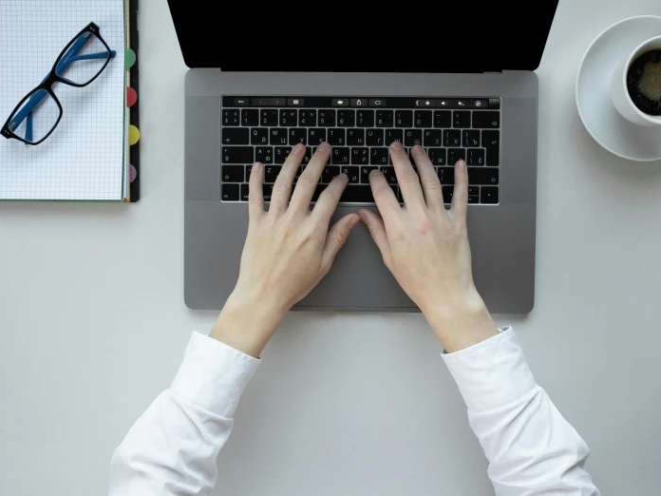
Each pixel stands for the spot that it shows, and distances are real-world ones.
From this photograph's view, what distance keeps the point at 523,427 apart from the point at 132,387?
1.87 feet

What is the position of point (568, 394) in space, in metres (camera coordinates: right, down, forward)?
(0.36, 0.22, 0.76)

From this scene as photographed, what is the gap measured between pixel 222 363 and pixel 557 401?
0.50m

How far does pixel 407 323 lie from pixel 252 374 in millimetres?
242

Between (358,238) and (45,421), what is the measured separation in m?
0.57

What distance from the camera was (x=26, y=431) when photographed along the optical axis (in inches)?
31.4

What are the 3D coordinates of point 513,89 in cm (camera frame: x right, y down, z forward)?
(26, -23, 72)

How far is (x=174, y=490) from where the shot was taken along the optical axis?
2.10ft

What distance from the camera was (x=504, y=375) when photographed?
0.64 metres

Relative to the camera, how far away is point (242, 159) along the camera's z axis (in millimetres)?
732

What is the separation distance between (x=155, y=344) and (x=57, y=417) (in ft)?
0.64

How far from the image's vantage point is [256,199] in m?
0.71

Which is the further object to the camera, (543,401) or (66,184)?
(66,184)

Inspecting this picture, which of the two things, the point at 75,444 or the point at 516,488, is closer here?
the point at 516,488

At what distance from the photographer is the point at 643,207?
0.75 m

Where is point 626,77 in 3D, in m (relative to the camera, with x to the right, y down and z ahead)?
(0.40, -0.23, 0.67)

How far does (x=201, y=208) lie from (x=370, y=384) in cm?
36

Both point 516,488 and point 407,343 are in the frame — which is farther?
point 407,343

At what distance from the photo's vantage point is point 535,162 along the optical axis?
2.36ft

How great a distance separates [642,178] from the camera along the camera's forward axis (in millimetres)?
754

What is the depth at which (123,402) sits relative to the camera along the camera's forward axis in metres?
0.79
